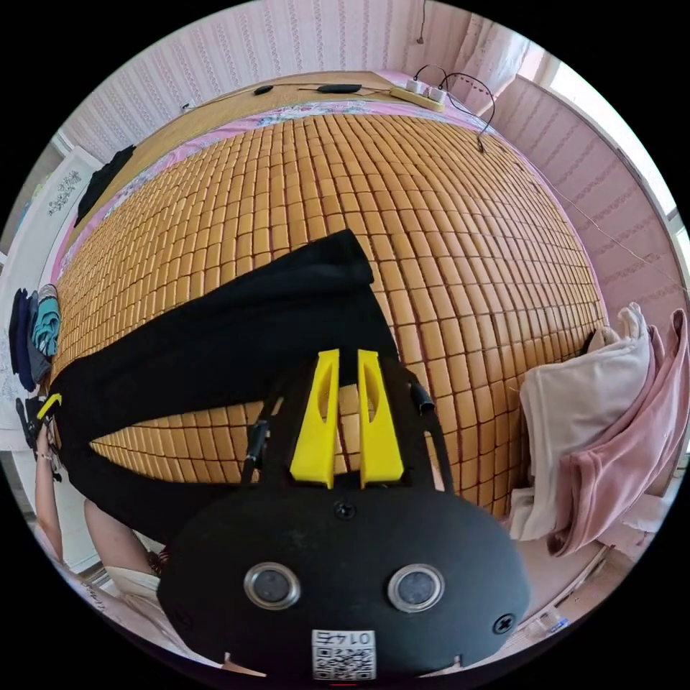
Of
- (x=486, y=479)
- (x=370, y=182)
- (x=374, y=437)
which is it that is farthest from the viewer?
(x=370, y=182)

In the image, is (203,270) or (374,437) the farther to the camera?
(203,270)

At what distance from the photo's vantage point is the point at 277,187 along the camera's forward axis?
224mm

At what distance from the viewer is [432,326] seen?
0.19 m

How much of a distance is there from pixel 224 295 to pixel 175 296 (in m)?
0.09

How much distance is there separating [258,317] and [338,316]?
82 millimetres

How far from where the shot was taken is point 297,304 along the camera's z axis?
19.8 centimetres

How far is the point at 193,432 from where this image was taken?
0.18 metres

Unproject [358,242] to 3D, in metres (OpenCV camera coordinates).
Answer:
(0.014, -0.123, 0.205)

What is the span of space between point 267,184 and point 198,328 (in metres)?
0.23

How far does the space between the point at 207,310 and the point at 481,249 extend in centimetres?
34.5

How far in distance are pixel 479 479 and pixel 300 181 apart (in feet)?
1.48

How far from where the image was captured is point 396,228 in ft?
0.70

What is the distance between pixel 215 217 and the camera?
0.22 meters

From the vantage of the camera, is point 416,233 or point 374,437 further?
point 416,233

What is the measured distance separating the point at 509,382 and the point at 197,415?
356 millimetres

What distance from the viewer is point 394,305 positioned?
19.8cm

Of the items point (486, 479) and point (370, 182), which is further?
point (370, 182)

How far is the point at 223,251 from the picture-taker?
21.0 centimetres

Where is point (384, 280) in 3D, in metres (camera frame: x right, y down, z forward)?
(0.041, -0.076, 0.203)

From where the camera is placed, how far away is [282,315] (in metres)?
0.20

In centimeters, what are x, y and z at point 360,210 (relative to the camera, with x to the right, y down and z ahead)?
(1.8, -17.8, 21.7)

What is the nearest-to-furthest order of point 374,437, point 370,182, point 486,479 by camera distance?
point 374,437 < point 486,479 < point 370,182
